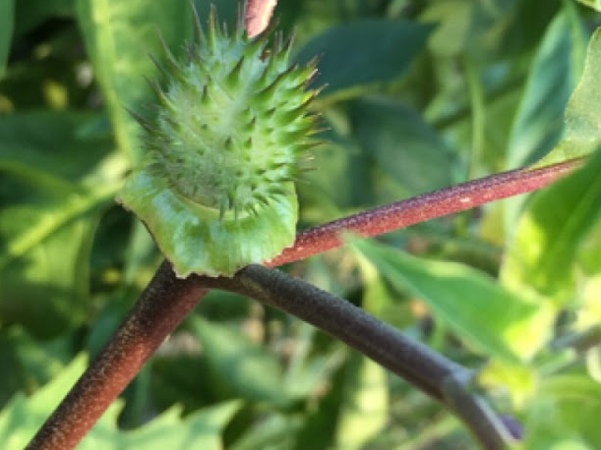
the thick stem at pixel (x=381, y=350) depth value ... 32cm
